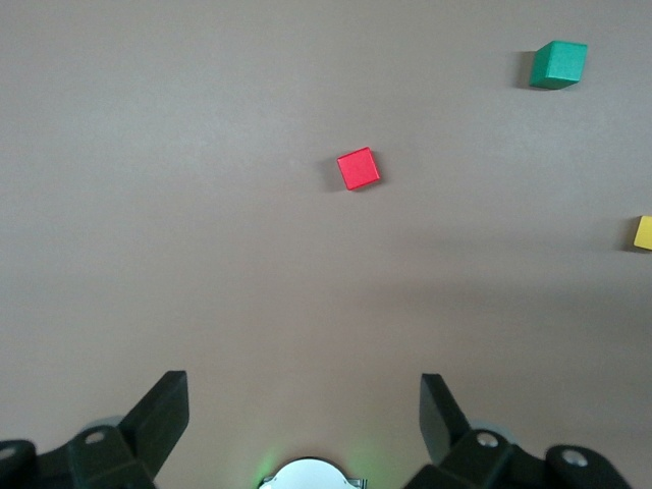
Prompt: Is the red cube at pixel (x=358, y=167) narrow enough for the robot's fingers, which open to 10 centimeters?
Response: yes

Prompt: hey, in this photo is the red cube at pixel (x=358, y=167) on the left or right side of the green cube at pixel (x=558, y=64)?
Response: left

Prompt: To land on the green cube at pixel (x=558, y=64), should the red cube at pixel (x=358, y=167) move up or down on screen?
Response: up

